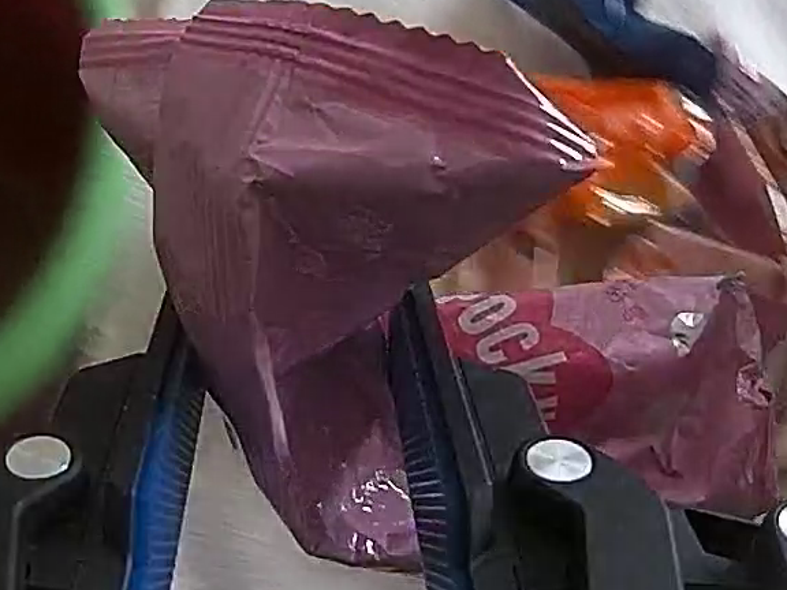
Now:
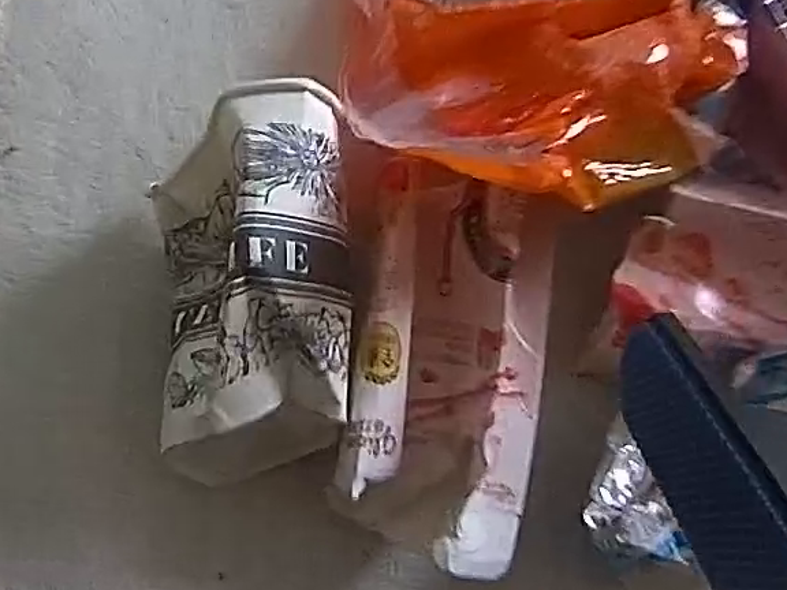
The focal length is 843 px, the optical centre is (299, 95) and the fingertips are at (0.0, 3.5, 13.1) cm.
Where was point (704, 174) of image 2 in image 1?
[675, 220]
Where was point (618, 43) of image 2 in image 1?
[620, 114]
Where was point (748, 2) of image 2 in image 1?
[708, 103]
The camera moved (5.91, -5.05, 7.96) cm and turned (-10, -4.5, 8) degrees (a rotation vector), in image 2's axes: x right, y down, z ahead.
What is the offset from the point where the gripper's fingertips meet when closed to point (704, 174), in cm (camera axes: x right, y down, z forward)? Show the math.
Same point in image 1: (675, 220)
Lens distortion: large, but it has little effect on this depth
Corrected for the turn = (675, 220) rotated by (10, 4.5, -8) degrees = (759, 14)
Shift in y = 14 - 174 = -160 px
Pixels from centre = 14 - 95 = -81 px
Depth = (focal length · move down - pixels from centre · move ahead) / shift = (843 · (-5.05) - (-81) · 7.96) / (-160) = (-4257.15 - (-644.76)) / (-160) = -3612.39 / (-160) = 22.6 cm
Right of the camera ≈ 11.9 cm
Down from the camera ≈ 2.3 cm
From the fingertips = (right, down, depth) - fingertips = (11.9, 2.3, 22.6) - (0.0, 3.5, 13.1) = (11.9, -1.2, 9.5) cm
Between the fingers? no
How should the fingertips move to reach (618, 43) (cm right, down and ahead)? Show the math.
Same point in image 1: (620, 114)
Lens distortion: large, but it has little effect on this depth
Corrected for the turn = (620, 114) rotated by (10, 4.5, -8) degrees = (693, -88)
Shift in y = -88 - 43 = -131 px
Pixels from centre = -88 - 95 = -183 px
Depth = (focal length · move down - pixels from centre · move ahead) / shift = (843 · (-5.05) - (-183) · 7.96) / (-131) = (-4257.15 - (-1456.68)) / (-131) = -2800.47 / (-131) = 21.4 cm
Right of the camera ≈ 8.5 cm
Down from the camera ≈ -1.4 cm
From the fingertips = (right, down, depth) - fingertips = (8.5, -1.4, 21.4) - (0.0, 3.5, 13.1) = (8.5, -4.9, 8.3) cm
Between the fingers? no
